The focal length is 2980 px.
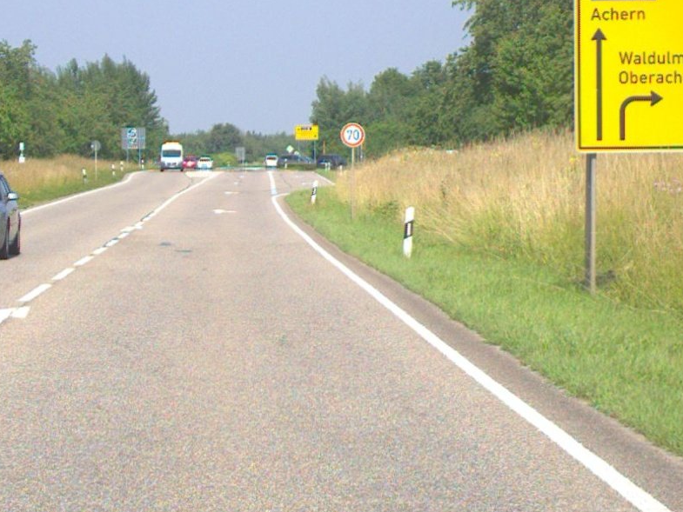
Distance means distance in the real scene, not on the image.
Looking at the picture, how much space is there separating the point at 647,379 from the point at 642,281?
12043 mm

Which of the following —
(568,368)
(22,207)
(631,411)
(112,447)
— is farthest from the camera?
(22,207)

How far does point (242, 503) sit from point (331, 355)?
10.6 meters

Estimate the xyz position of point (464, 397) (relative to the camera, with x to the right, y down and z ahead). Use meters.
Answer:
(0.81, 0.92, 19.66)

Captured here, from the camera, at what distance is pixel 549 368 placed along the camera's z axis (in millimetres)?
22929

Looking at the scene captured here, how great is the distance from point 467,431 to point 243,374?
15.1ft

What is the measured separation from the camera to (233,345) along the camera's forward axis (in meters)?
25.0

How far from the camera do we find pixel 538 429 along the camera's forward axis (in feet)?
56.6

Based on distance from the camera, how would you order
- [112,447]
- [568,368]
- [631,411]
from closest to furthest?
[112,447] < [631,411] < [568,368]

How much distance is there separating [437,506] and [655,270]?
1796 cm

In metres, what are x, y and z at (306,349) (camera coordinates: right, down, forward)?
(-0.29, 0.76, 24.53)

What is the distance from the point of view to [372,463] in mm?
15192

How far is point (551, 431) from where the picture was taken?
17.1 m

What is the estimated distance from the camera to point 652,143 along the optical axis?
1341 inches

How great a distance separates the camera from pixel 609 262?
36952 millimetres

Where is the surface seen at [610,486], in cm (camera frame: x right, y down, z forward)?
(128, 109, 1432)

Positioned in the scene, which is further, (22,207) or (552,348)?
(22,207)

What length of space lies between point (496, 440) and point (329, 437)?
0.93 metres

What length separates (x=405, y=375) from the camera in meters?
21.8

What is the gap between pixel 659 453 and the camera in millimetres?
15978

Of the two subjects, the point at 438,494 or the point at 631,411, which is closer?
the point at 438,494

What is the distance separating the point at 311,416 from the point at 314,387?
2116 millimetres
